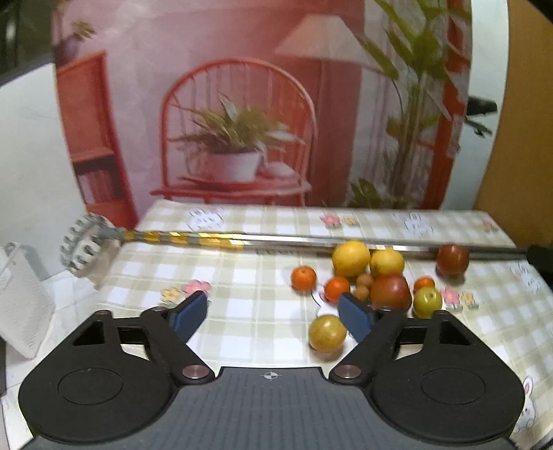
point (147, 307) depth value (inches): 13
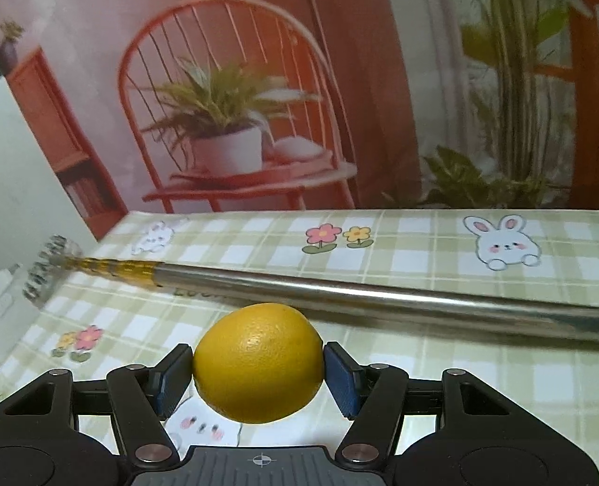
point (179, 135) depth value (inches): 24
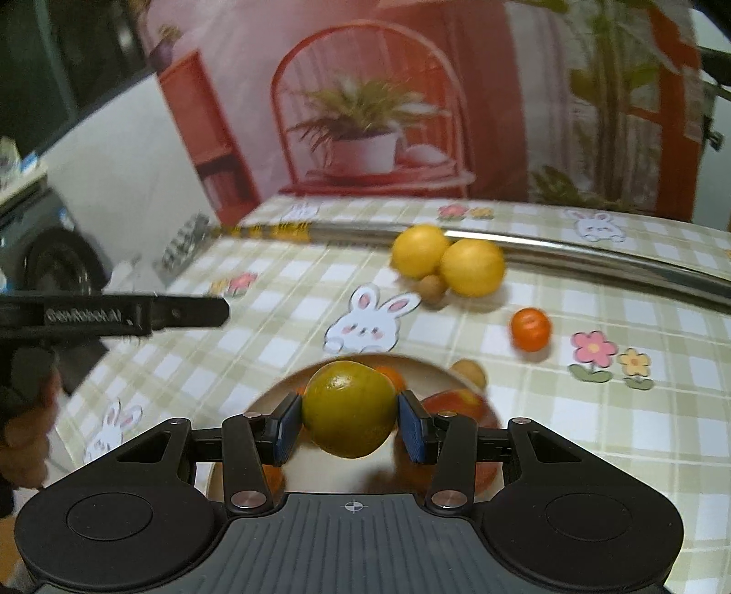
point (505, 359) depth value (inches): 10
